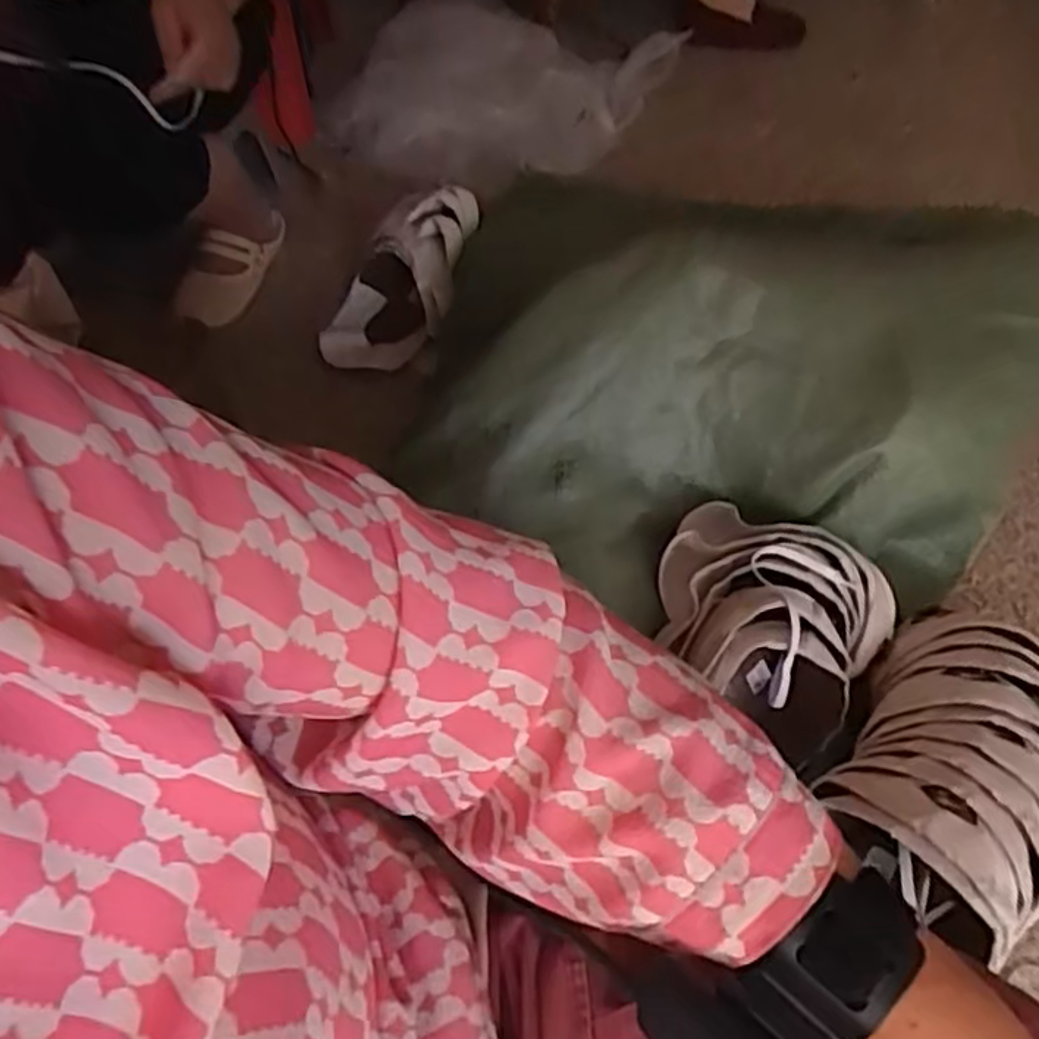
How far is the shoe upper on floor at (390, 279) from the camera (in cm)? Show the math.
Endpoints: (458, 186), (358, 370)
Actual size: about 27.2 cm
Size in pixels = sqrt((458 - 358)^2 + (370 - 186)^2) = 209 px
Focal length: about 850 px
Distance = focal length * actual size / size in pixels = 850 * 27.2 / 209 = 110.6 cm
